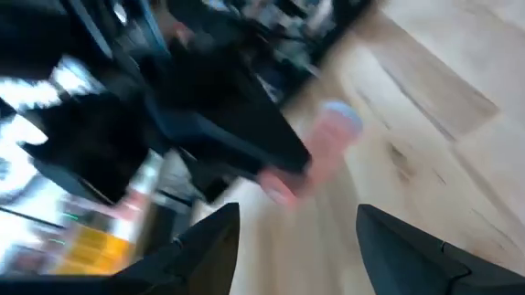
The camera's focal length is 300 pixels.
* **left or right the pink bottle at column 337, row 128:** right
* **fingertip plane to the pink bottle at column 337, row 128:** 4.7 centimetres
